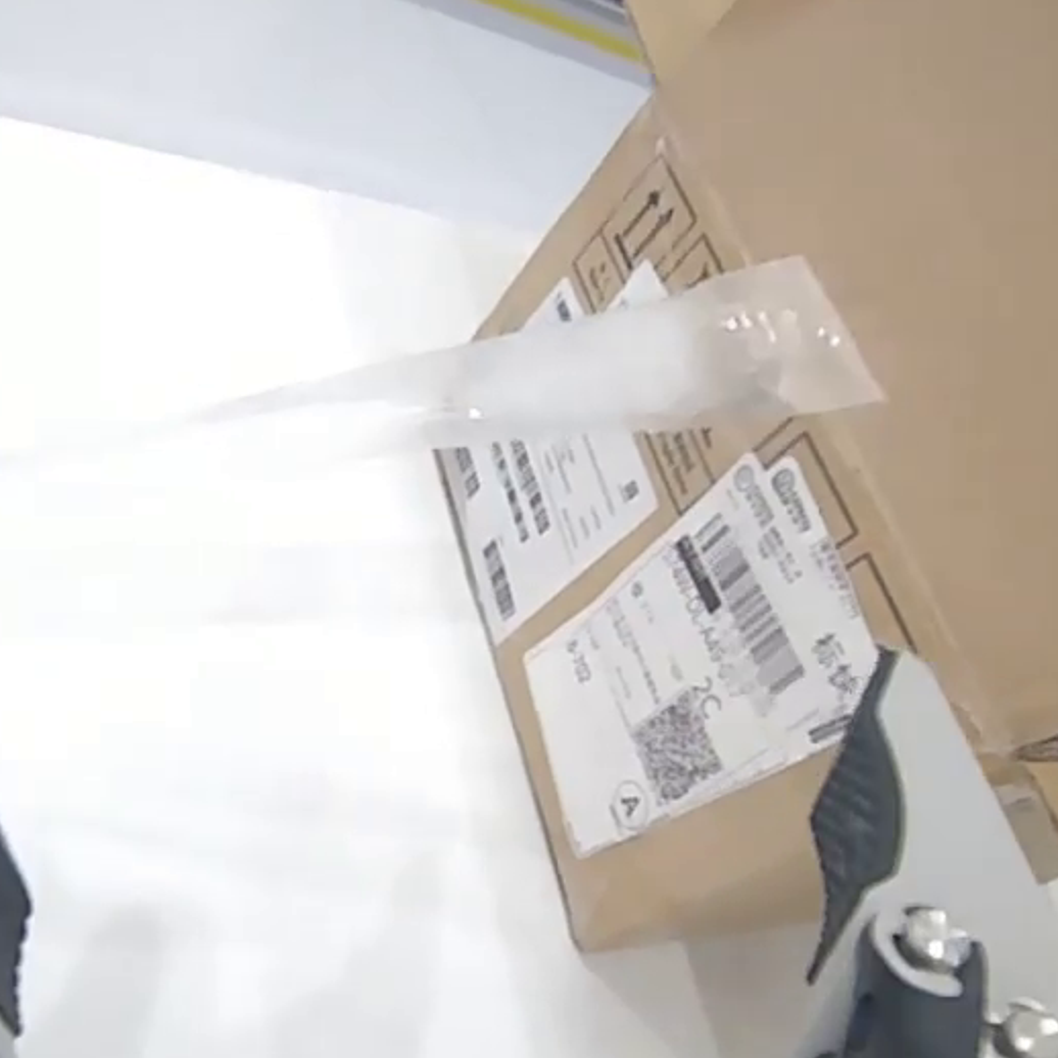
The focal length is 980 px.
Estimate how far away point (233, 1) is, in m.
1.85
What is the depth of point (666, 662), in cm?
32.2
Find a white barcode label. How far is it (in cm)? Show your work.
Location: (719, 660)
Edge pixels: (643, 557), (743, 783)
Size in pixels = √((743 - 643)² + (783 - 557)²) = 247 px
Physical size ≈ 8.1 cm
Distance from the camera = focal length × physical size / size in pixels = 980 × 8.1 / 247 = 32.1 cm
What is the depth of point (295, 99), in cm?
178.2
